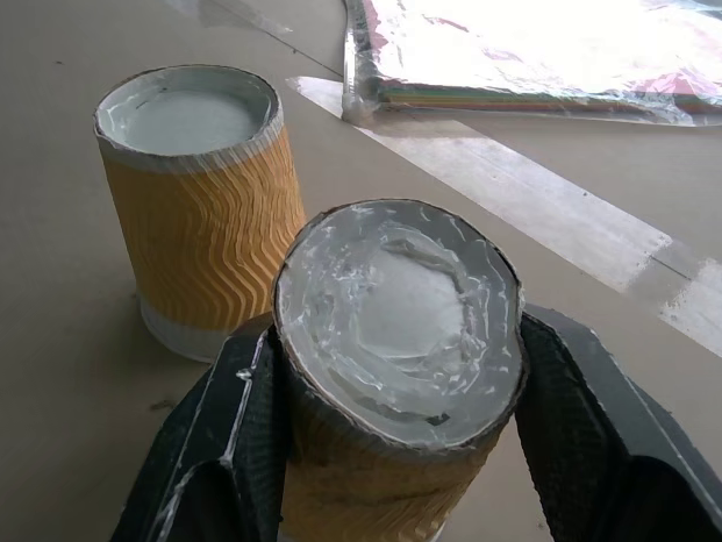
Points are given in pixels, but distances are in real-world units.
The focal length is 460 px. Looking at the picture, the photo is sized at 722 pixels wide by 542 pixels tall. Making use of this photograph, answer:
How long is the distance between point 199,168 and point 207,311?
0.161ft

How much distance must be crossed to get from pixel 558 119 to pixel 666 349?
16.8 centimetres

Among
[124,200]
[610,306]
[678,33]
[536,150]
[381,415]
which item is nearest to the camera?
[381,415]

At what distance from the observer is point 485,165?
254mm

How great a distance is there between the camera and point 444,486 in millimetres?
82

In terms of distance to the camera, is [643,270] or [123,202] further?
[643,270]

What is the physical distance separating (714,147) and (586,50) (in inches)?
4.11

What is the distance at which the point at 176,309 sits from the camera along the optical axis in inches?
5.76

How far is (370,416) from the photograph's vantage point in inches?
2.87

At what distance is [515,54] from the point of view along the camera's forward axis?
311mm

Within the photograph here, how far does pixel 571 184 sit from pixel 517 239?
0.06 m

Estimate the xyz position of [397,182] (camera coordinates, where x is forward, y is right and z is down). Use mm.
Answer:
(241, 19, -47)

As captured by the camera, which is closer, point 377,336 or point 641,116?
point 377,336

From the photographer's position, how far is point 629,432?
6.1cm

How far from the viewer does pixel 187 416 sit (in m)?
0.06

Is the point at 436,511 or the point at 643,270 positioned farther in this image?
the point at 643,270

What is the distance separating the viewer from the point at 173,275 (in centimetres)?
13.7

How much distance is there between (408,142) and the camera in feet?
0.87

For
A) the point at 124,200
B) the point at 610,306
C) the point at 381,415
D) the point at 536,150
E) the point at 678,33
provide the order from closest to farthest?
the point at 381,415
the point at 124,200
the point at 610,306
the point at 536,150
the point at 678,33

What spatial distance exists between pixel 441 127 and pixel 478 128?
0.075 feet

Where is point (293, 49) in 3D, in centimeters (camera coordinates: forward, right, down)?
(33.9, -5.0, -16.5)

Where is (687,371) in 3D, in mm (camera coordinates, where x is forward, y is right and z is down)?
(174, 124, 38)

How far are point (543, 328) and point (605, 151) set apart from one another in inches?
9.02
